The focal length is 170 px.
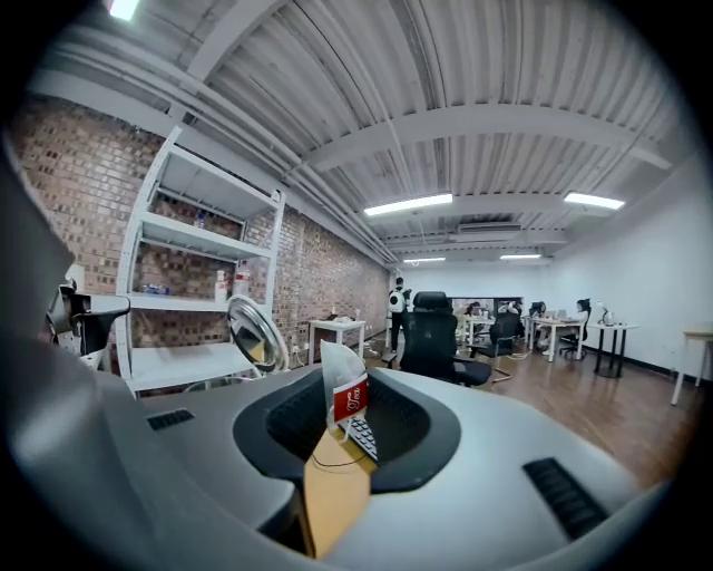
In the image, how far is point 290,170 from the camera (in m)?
1.59

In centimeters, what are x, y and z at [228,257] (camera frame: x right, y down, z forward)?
(-110.9, -23.8, 129.7)

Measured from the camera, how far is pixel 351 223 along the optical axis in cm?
280.6

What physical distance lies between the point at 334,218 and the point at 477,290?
4.18 m

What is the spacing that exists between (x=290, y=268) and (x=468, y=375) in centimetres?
225.0

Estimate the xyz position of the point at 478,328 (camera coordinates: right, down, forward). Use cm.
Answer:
(318.0, 113.7, 365.6)

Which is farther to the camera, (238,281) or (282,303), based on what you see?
(282,303)

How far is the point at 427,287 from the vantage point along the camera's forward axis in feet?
15.18

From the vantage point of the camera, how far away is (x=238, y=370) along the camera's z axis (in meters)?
0.89

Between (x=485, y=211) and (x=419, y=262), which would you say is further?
(x=419, y=262)

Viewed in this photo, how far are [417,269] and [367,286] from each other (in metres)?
1.71

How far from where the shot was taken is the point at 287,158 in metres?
1.63

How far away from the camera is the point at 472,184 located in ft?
6.62

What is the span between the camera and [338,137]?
1.54 m

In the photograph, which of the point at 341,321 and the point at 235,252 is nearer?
the point at 235,252

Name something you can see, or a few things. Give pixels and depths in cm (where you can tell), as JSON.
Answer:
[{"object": "lid", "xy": [255, 332], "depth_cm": 19.4}, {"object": "white tea bag", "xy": [341, 380]}]

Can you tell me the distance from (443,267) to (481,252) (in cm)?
114.9

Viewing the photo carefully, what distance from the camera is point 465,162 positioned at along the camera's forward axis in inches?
64.79
